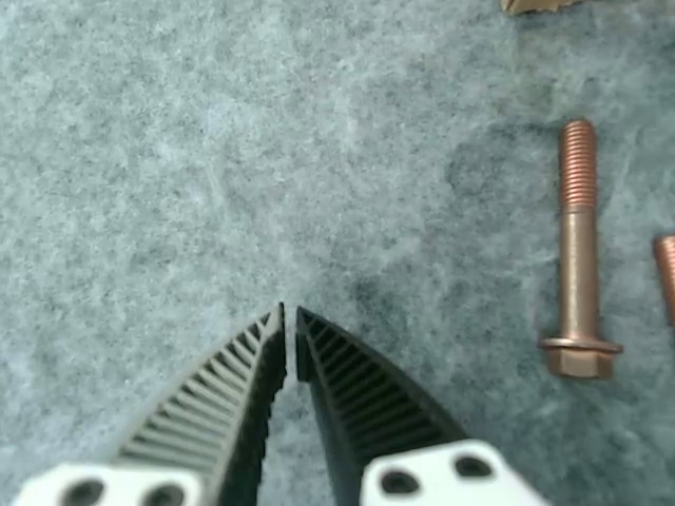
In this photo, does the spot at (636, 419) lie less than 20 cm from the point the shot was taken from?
yes
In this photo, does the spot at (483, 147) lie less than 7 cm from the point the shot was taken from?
no
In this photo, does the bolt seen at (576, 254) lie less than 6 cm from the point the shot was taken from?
no
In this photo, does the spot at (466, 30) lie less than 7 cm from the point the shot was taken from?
no
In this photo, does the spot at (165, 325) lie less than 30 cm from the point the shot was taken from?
yes
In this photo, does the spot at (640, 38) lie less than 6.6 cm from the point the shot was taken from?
no
